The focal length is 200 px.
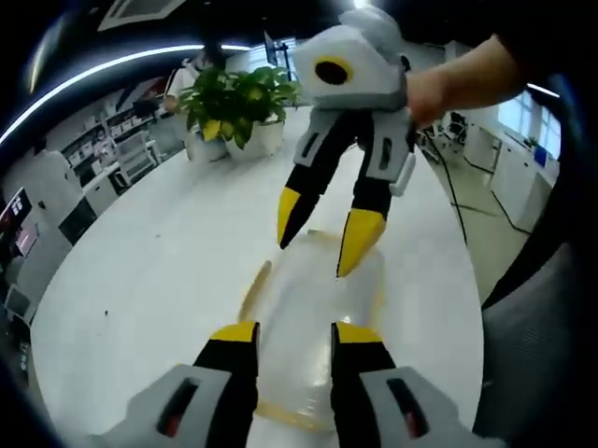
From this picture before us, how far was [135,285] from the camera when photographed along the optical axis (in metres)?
0.266

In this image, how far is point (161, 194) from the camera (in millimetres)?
527

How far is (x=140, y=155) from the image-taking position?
1.854 m

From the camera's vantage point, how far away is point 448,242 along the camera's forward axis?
0.265m

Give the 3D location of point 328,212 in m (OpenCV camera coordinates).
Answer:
(0.058, -0.033, 0.353)

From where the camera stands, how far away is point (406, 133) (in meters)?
0.110

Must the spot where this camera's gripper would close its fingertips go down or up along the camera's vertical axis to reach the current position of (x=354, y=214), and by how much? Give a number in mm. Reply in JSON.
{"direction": "up", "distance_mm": 61}

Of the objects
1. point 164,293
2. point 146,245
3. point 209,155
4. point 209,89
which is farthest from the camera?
point 209,155

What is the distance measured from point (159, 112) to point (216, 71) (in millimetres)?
3975

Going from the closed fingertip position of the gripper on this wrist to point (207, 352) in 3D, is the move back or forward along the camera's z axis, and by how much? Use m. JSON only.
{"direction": "back", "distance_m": 0.058}

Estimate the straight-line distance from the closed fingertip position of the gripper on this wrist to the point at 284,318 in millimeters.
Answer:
106

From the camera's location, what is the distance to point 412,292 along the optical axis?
0.216 meters

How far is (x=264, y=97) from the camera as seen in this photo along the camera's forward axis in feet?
1.415

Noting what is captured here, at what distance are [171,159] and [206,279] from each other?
0.923m

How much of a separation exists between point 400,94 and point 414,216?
0.278 meters

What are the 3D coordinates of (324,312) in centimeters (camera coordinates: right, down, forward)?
(3.3, 9.6, 21.7)

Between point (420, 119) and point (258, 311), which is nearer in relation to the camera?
point (420, 119)

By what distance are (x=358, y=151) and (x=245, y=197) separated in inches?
14.97

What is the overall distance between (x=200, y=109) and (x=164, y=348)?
21.75 inches

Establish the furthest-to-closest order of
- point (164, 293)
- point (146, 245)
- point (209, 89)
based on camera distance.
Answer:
point (209, 89), point (146, 245), point (164, 293)

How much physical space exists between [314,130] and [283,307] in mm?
197

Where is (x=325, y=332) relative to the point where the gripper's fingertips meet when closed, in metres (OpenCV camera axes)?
(0.035, 0.063, 0.073)

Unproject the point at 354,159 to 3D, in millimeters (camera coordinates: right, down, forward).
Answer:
(166, -205, 522)

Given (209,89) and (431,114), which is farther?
(209,89)

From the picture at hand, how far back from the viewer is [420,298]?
0.680 ft

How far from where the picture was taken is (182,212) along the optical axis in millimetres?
418

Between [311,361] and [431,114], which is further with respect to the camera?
[311,361]
